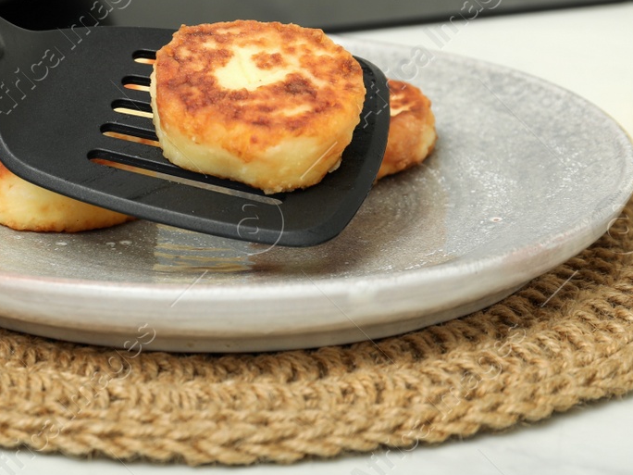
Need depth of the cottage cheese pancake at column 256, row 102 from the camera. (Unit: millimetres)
732

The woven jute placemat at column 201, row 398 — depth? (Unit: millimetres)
683

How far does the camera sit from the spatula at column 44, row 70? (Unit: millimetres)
785

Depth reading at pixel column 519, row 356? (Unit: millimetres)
698

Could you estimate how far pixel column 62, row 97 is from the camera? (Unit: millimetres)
771

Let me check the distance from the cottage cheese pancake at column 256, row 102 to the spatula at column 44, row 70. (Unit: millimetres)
83

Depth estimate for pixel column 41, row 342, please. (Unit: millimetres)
714

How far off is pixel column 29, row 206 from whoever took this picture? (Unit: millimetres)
753

